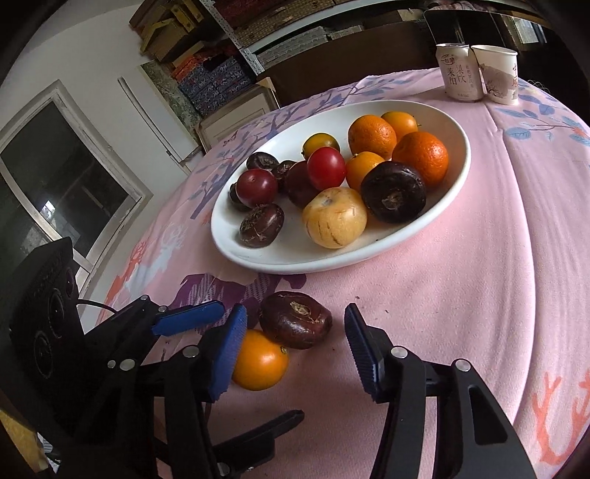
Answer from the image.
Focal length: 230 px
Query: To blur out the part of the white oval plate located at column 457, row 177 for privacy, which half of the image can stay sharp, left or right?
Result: Left.
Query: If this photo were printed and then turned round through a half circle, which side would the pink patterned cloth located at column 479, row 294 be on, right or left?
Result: Left.
